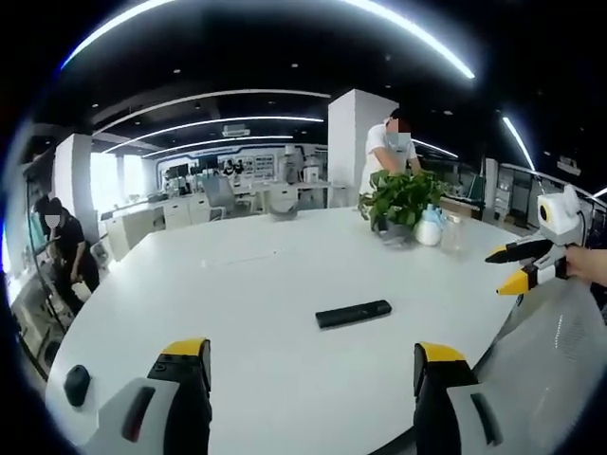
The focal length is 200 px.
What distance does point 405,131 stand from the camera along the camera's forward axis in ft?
4.31

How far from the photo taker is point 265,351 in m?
0.29

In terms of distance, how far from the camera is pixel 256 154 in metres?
5.13

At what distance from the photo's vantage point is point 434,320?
1.101 feet

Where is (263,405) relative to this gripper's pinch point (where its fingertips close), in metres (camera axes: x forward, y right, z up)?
(0.072, -0.065, -0.162)

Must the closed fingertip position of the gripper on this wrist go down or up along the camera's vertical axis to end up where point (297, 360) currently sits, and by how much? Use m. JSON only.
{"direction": "down", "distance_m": 0.130}

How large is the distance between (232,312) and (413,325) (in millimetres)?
367

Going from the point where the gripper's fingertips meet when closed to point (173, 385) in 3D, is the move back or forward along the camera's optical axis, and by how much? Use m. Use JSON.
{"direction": "back", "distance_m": 0.074}

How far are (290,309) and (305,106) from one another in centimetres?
465.4

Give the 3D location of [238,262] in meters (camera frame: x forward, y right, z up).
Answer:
(0.595, -0.237, -0.053)

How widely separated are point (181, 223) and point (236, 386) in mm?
2699

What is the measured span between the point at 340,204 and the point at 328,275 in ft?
9.72

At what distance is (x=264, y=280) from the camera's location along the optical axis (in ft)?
1.65

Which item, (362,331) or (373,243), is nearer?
(362,331)

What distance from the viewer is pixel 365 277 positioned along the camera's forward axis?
1.674 feet

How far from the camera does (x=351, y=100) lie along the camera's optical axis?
100.77 inches

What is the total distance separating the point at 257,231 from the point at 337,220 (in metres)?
0.42

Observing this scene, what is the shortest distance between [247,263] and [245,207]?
2166 mm

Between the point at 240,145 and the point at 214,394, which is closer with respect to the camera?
the point at 214,394

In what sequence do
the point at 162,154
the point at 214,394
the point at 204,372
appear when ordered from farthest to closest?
the point at 162,154, the point at 214,394, the point at 204,372

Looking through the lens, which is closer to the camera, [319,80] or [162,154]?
[319,80]

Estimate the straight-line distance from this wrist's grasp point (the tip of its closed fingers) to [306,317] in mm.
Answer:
267

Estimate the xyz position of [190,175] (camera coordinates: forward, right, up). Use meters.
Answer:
(4.282, -3.244, 1.810)

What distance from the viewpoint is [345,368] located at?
10.23 inches

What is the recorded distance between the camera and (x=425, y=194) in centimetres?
70.8

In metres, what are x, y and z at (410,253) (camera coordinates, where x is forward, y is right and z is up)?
(0.648, 0.337, -0.030)

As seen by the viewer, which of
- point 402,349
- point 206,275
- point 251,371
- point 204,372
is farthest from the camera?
point 206,275
